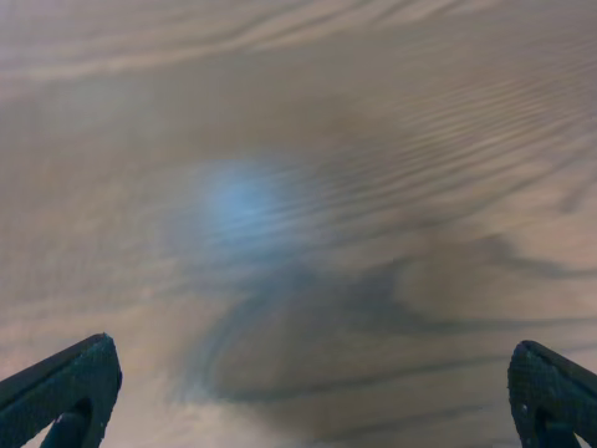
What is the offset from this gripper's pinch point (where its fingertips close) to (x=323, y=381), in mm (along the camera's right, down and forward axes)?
(9, 38, 90)

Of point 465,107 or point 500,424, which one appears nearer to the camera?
point 500,424

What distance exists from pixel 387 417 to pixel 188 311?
10.6 centimetres

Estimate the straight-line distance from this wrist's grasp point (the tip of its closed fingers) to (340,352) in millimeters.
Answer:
101

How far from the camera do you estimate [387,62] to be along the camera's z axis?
27.6 cm

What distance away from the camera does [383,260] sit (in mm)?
211

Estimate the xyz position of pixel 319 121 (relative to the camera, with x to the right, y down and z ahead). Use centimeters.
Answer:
(1.3, -6.5, 25.4)

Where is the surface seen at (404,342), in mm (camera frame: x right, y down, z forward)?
(51, 57, 192)

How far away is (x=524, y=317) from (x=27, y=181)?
11.11 inches

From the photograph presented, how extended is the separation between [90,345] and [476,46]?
0.302 meters

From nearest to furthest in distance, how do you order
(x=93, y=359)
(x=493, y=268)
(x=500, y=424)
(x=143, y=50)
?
(x=93, y=359)
(x=500, y=424)
(x=493, y=268)
(x=143, y=50)

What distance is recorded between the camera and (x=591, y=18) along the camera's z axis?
29.5cm

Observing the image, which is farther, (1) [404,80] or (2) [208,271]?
(1) [404,80]

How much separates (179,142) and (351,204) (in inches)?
4.40

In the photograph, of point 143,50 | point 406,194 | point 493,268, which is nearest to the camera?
point 493,268

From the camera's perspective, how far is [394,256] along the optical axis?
8.33 inches

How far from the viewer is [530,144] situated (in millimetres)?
243

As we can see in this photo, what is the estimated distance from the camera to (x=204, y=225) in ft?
0.729

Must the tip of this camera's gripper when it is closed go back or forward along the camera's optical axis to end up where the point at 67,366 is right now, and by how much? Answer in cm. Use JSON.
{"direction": "back", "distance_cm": 1.7}

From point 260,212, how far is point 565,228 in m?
0.169

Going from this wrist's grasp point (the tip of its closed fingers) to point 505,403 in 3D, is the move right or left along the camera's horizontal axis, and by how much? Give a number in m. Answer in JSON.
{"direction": "right", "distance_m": 0.091}

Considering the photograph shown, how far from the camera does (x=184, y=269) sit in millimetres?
211

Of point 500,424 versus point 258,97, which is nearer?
point 500,424

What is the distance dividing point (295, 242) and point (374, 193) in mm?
54

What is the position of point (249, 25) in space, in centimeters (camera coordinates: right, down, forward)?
(-3.6, -14.6, 29.6)

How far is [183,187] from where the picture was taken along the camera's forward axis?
23.4 centimetres

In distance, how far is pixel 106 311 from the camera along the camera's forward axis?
7.95 inches
